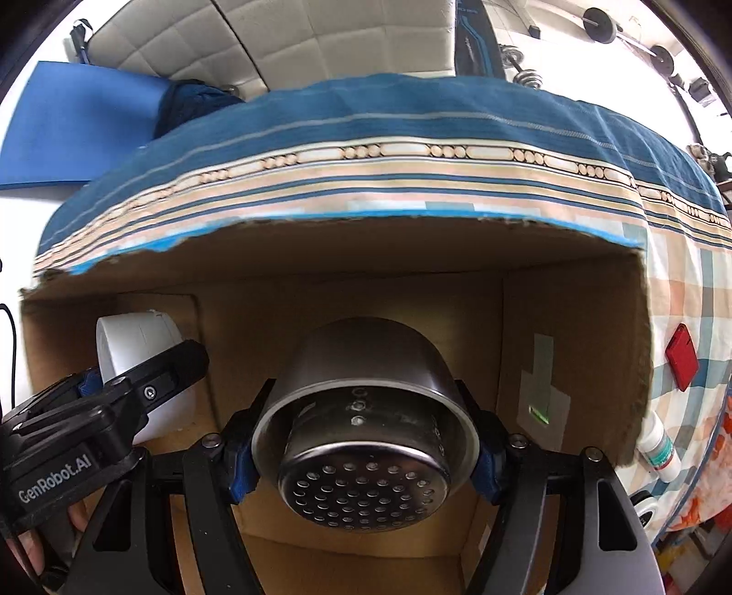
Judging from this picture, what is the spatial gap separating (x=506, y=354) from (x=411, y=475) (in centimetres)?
9.4

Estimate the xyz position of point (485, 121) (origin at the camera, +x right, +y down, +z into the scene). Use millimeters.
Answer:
(71, -109, 125)

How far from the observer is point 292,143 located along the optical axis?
0.142 m

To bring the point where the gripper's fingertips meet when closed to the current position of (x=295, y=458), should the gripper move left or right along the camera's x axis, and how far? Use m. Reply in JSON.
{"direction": "left", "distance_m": 0.020}

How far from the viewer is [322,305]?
0.149 meters

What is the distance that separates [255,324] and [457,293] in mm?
113

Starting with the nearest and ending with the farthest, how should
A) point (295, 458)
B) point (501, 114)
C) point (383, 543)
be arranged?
point (295, 458) < point (501, 114) < point (383, 543)

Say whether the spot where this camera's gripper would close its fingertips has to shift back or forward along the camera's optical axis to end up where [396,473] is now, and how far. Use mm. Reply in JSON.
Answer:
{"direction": "back", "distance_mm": 61}

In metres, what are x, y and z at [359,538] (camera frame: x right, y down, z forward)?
(-0.003, 0.175, 0.164)

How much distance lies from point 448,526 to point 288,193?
246mm

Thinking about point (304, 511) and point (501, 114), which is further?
point (501, 114)

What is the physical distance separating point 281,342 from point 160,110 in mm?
634

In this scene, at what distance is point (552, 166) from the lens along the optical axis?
0.399ft

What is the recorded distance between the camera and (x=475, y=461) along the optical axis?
7.7 centimetres

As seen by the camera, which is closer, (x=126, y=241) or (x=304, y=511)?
(x=304, y=511)

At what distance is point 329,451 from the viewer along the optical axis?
66mm

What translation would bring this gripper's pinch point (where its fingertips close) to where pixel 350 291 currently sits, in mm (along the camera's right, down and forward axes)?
(-8, -46, 17)

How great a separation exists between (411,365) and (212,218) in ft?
0.485

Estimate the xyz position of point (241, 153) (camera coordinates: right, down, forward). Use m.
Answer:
(-0.077, -0.099, 0.147)

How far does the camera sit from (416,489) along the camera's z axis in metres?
0.070

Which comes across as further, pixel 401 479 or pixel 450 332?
pixel 450 332

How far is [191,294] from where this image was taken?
15.9cm

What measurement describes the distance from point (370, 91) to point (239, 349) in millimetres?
179

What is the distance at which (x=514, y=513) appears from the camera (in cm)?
4.6

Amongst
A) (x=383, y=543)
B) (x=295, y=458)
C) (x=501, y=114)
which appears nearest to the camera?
(x=295, y=458)

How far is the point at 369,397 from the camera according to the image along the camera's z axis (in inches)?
3.09

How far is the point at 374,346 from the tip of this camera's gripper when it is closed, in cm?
4.5
